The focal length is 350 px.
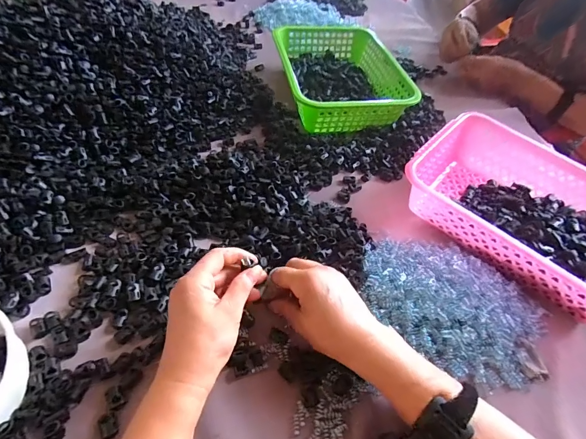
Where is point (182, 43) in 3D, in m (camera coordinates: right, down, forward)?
(-0.200, -0.318, 0.632)

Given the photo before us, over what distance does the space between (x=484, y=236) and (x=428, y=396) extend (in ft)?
0.737

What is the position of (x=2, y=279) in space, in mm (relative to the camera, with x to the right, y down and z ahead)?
(-315, 65, 378)

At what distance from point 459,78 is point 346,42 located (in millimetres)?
314

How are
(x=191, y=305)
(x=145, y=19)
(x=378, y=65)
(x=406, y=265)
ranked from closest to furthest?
(x=191, y=305)
(x=406, y=265)
(x=145, y=19)
(x=378, y=65)

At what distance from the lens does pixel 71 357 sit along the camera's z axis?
13.65 inches

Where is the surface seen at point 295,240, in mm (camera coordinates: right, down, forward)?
(3, 26, 439)

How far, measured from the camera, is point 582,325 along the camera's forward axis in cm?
41.9

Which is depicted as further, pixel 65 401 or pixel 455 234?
pixel 455 234

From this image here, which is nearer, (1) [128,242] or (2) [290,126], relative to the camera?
(1) [128,242]

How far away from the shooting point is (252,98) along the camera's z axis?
649 millimetres

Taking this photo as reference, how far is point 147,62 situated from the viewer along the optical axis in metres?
0.582

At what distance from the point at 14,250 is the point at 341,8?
102.5cm

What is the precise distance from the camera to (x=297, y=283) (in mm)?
342

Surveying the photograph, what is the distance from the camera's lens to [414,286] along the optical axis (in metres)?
0.406

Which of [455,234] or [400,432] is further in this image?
[455,234]

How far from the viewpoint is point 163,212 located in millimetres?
452

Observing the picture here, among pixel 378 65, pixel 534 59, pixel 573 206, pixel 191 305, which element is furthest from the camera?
pixel 534 59

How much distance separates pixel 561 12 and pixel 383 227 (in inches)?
30.59

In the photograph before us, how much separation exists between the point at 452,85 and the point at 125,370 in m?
0.935

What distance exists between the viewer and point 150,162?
51.5cm

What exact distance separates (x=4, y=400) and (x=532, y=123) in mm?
953

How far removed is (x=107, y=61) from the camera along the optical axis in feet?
1.814
